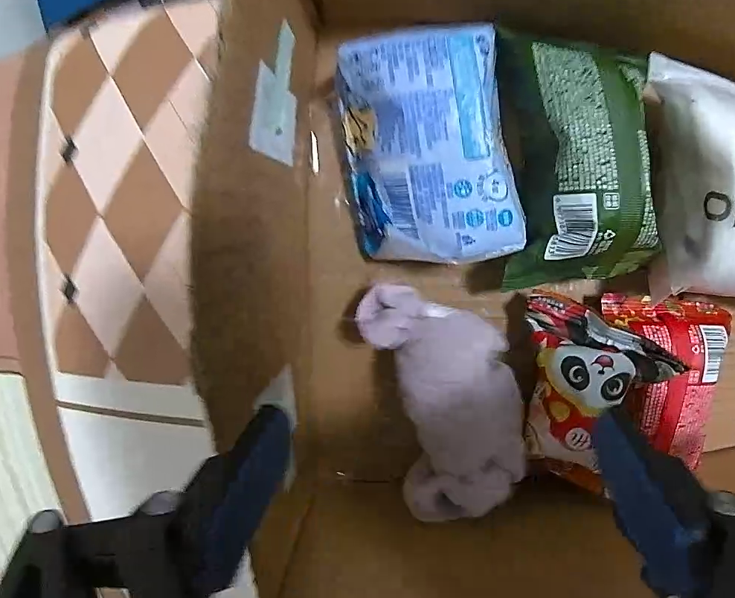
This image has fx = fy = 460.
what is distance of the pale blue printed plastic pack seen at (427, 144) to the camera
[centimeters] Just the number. 15.7
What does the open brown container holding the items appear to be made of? Corrugated cardboard
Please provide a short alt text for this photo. Several colourful packages and a soft lilac item lie inside an open box, seen from above.
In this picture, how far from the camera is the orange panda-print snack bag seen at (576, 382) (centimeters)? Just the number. 16.6
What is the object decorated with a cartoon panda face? It is a small, glossy packet, apparently of snacks.
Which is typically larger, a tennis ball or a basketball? A basketball is typically larger than a tennis ball.
